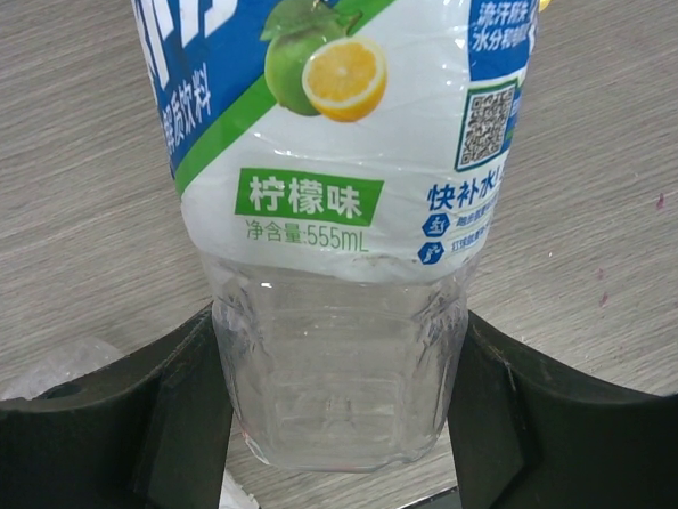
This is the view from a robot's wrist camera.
quick check: point <285, 256> or point <130, 121> closer to cam?
=> point <285, 256>
What's the distance from my viewpoint to point <456, 111> in centimeters? Just the number.
=> 7.1
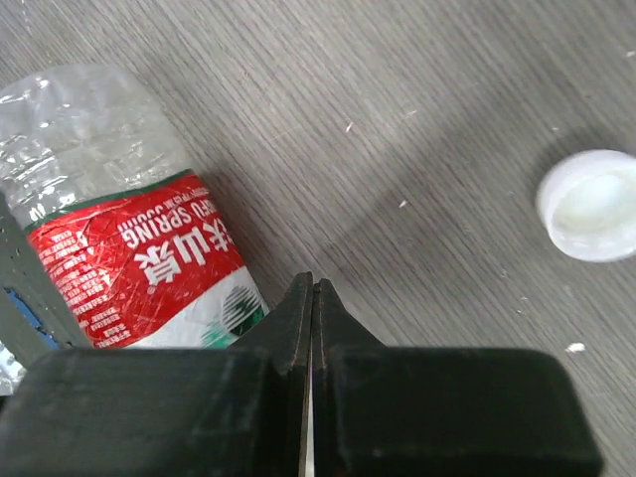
quick check: point <0, 359> or point <179, 49> closer to cam?
=> point <179, 49>
What's the distance from my viewpoint to point <212, 257> in centimeters? Just the number.
=> 14.0
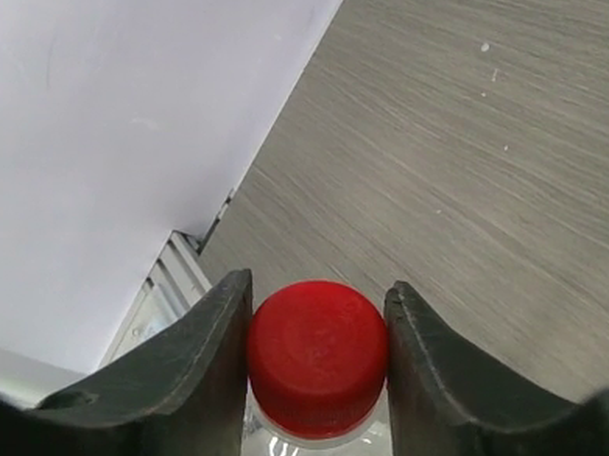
quick check: point <197, 442> or point <383, 229> closer to cam?
=> point <197, 442>
What's the distance from my viewpoint to point <109, 203> in centimeters? Just the number.
=> 73.0
